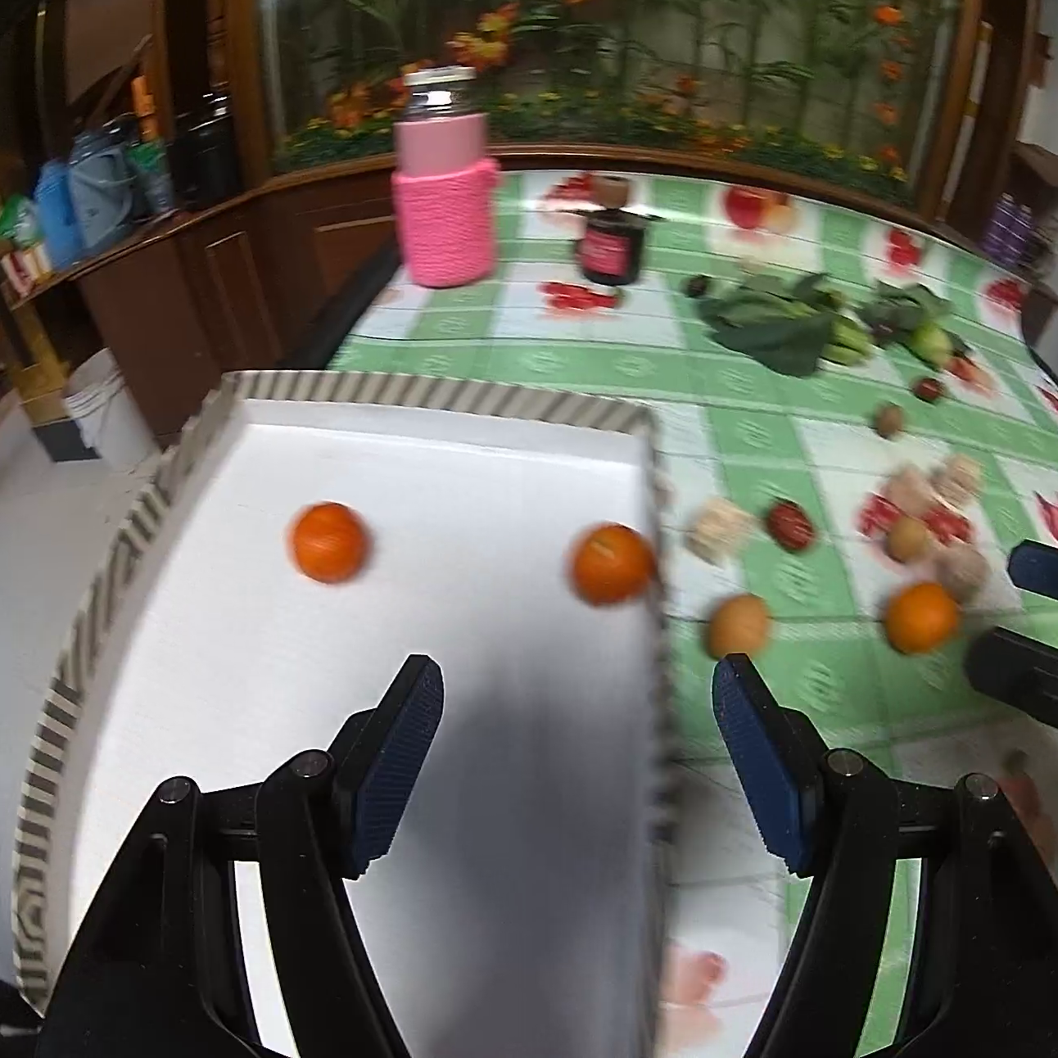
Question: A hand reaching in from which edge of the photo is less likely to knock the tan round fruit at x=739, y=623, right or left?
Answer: Left.

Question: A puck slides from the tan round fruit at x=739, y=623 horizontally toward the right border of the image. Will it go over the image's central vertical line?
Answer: No.

